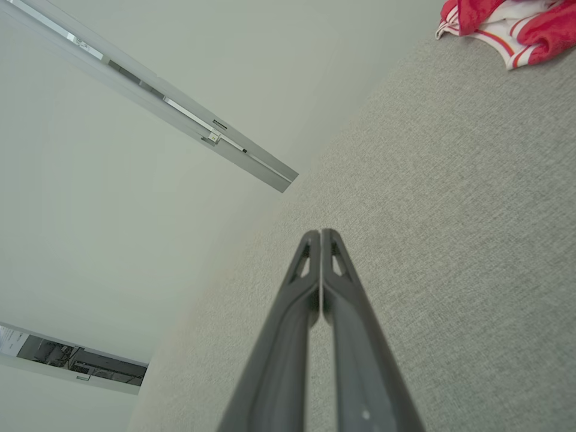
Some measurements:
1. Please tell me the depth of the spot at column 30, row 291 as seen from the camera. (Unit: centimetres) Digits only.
100.9
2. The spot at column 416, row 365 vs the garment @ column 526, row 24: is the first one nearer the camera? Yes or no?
yes
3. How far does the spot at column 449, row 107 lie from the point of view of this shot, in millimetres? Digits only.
242
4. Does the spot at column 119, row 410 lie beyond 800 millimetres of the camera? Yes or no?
yes
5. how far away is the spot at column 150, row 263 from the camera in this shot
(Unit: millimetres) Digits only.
967
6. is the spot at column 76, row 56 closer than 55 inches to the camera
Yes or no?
yes
